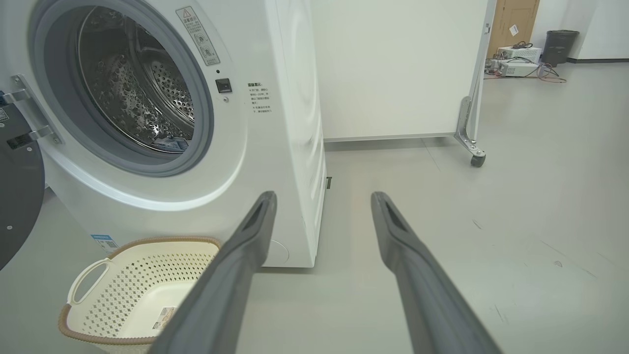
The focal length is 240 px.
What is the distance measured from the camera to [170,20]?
0.343 metres

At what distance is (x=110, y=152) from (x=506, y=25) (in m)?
3.788

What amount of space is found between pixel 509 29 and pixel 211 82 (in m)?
3.651

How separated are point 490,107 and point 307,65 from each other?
1547 mm

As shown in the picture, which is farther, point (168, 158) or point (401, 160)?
point (401, 160)

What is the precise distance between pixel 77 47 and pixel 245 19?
0.408m

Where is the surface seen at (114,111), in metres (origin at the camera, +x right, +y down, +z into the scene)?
(-0.557, -0.229, 0.642)

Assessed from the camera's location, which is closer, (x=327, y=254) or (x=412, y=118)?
(x=327, y=254)

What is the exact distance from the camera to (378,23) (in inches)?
33.66

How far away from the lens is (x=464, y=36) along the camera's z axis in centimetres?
86.0

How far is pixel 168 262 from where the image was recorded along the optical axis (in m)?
0.610

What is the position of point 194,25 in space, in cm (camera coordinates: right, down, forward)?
(-17.8, -24.9, 34.4)

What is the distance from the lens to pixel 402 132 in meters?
1.084

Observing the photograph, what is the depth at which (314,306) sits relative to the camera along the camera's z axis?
568 mm

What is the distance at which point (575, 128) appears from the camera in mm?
1189

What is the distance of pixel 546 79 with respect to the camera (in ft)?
6.710

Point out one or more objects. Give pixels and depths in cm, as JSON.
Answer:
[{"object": "white partition", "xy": [393, 69], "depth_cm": 94.0}, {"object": "dark bin", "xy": [560, 44], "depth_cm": 242.4}, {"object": "castor", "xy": [477, 159], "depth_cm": 95.2}]

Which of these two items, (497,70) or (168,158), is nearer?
(168,158)
